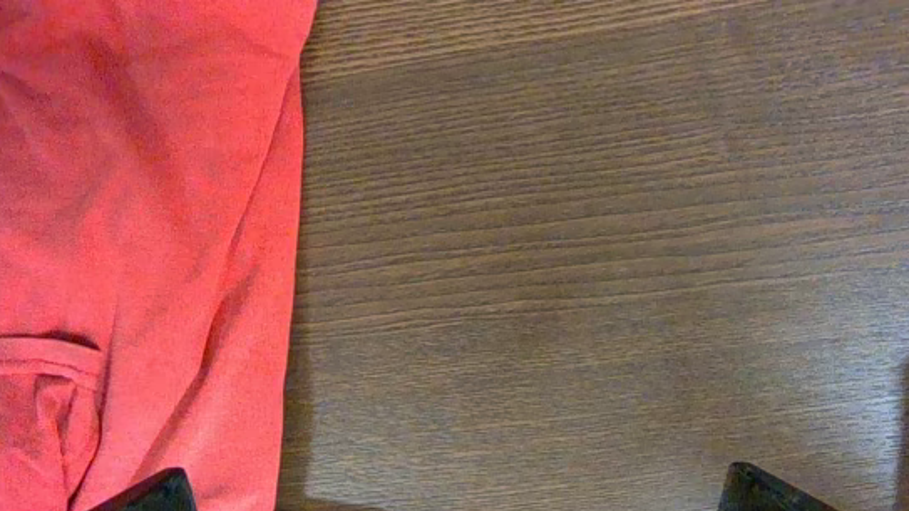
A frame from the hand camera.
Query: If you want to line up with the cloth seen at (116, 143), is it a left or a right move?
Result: left
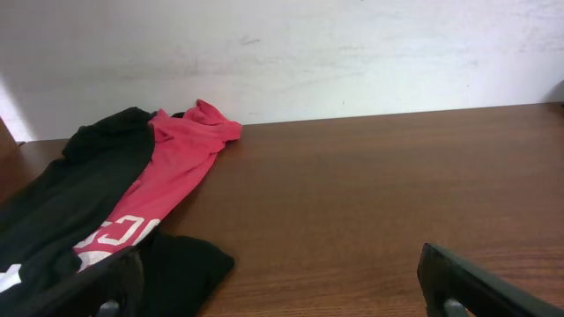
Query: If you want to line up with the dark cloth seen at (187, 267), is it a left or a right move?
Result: left
